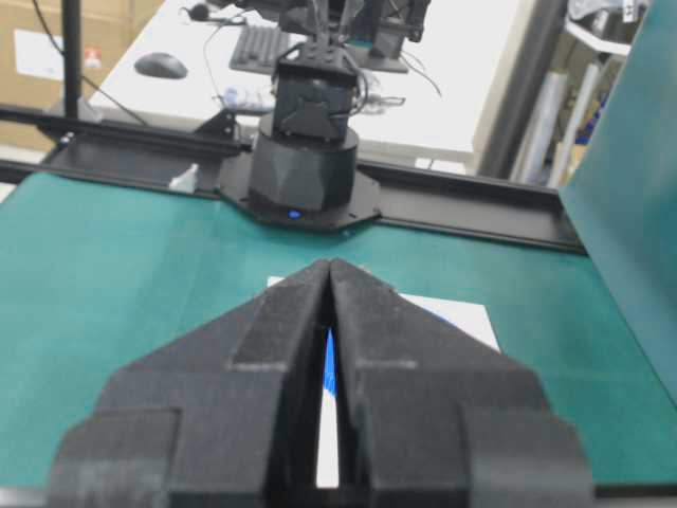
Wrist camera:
how far away is the spot at pixel <26, 88> from the camera in this shot
(in metres) -> 2.086 m
Figure out whether the spot at pixel <617, 411> or the spot at pixel <294, 142> is nearer the camera. -> the spot at pixel <617, 411>
I want to know how far the spot at pixel <577, 68> is from the camera. (in metres) -> 2.244 m
At what distance from the camera does the spot at pixel <90, 288> appear, in metres? -> 0.601 m
What's the spatial distance between the spot at pixel <294, 142> and the spot at pixel <617, 411>, in metres? -> 0.382 m
Estimate the camera's range to the spot at pixel <115, 284>. (in metres) -> 0.609 m
